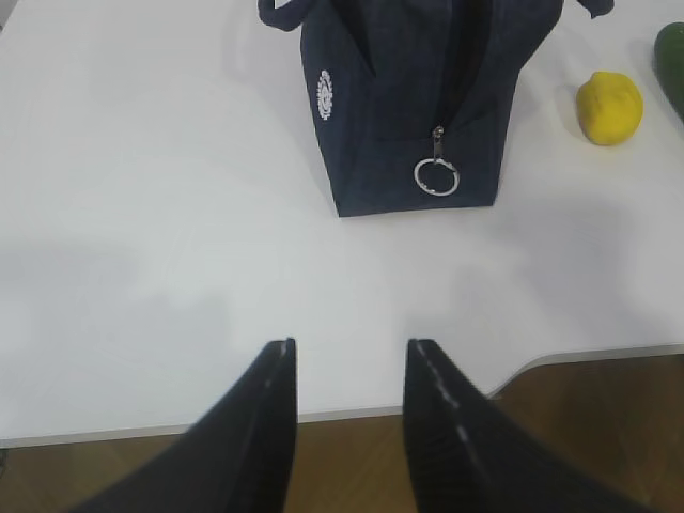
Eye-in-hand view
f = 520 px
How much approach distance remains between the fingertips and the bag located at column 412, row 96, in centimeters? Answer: 23.1 cm.
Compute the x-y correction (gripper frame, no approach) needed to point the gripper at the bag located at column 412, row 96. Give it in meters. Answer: 0.038 m right and 0.042 m up.
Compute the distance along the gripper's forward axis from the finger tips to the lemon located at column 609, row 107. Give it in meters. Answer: 0.343 m.
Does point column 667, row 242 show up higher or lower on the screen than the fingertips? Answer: Higher.
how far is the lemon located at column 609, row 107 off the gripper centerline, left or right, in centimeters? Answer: 21.2 cm right.
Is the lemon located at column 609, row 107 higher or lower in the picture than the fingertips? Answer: Higher.
